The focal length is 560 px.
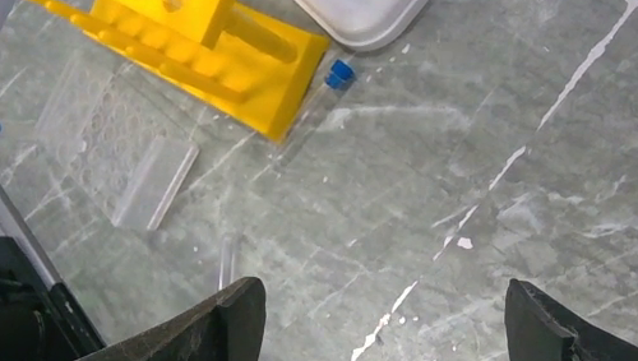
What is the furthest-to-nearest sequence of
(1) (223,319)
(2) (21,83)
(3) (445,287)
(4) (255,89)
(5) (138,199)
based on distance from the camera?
(2) (21,83) → (5) (138,199) → (4) (255,89) → (3) (445,287) → (1) (223,319)

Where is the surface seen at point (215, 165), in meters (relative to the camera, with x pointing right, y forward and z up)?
(-0.075, 0.427, 0.010)

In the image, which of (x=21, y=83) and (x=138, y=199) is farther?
(x=21, y=83)

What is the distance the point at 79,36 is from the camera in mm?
541

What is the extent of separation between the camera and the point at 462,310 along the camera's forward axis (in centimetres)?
30.3

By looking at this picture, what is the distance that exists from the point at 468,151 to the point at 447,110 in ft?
0.097

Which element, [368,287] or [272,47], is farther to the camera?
[272,47]

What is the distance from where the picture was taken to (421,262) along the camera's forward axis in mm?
322

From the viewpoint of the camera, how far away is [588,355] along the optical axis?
0.082 meters

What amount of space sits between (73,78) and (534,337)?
517 millimetres

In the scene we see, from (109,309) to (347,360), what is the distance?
0.738 ft

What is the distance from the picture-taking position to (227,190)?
415 mm

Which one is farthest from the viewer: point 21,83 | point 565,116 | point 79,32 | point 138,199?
point 21,83

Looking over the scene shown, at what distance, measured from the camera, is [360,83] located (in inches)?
14.41

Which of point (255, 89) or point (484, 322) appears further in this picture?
point (255, 89)

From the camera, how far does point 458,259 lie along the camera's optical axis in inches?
12.19

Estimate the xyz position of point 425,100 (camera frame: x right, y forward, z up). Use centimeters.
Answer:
(6.6, 33.8, 4.9)

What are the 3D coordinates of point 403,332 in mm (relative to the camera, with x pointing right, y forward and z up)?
(51, 321, -90)

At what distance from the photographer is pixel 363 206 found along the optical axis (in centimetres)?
35.1

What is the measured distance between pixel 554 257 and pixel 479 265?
0.042 meters

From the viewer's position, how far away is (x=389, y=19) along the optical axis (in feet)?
1.139

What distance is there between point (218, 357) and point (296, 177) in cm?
26.5

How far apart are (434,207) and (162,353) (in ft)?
0.806
